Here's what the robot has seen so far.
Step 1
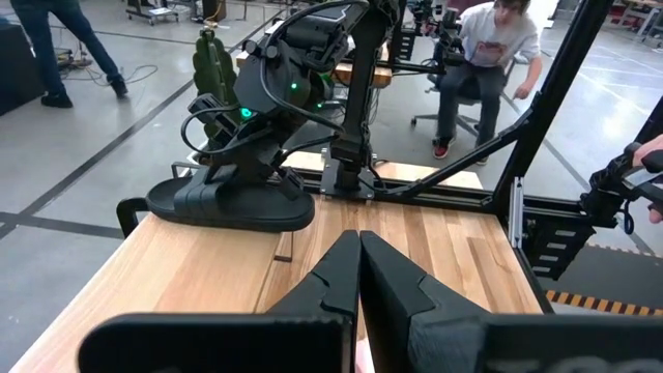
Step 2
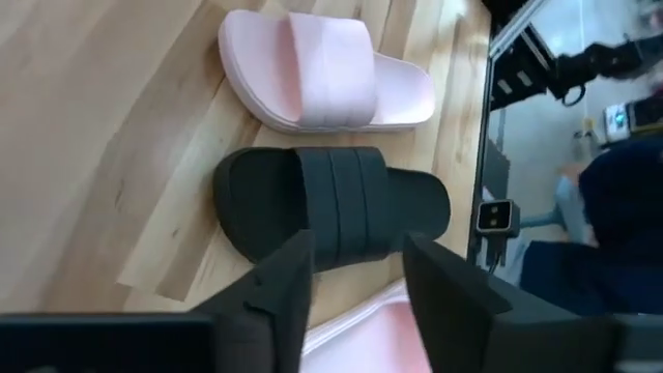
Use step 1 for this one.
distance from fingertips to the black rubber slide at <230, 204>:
0.424 metres.
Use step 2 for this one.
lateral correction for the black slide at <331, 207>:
0.012 metres to the left.
